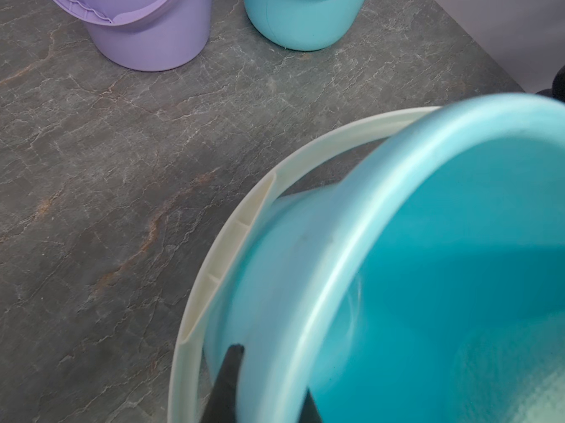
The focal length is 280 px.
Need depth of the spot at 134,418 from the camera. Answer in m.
about 0.230 m
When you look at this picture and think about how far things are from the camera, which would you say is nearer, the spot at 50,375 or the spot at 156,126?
the spot at 50,375
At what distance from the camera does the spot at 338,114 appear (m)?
about 0.391 m
